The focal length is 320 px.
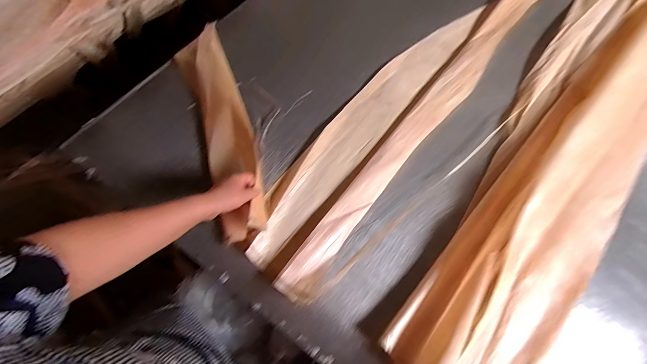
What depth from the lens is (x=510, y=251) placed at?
61.9 cm

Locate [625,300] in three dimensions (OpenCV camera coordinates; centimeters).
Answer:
(63.3, 24.9, 68.0)

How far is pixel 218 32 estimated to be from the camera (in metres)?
0.942

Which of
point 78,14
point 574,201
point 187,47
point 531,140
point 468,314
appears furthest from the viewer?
point 78,14

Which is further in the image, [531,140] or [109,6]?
[109,6]

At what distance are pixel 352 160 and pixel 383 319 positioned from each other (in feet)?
1.125

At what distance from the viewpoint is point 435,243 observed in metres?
0.661

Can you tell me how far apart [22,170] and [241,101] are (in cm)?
130.0

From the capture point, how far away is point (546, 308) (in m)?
0.608

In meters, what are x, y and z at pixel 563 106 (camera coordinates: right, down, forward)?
(0.627, -0.198, 0.846)

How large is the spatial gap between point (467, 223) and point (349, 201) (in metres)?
0.253

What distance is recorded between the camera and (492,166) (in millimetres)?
750

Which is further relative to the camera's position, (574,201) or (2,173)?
(2,173)

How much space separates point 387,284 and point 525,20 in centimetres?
94.7

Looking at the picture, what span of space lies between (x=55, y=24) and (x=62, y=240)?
1319 mm

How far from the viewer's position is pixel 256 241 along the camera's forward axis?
62.6 centimetres

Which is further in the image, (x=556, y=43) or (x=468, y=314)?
(x=556, y=43)

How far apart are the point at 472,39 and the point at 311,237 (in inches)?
29.60

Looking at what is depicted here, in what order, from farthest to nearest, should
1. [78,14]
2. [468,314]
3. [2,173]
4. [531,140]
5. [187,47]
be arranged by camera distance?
[2,173] → [78,14] → [187,47] → [531,140] → [468,314]

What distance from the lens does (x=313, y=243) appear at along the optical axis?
24.78 inches

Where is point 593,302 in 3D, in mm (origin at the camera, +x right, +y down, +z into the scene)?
(548, 245, 658)

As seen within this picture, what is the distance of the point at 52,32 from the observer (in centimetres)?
122.8

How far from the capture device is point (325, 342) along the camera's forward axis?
58.4cm
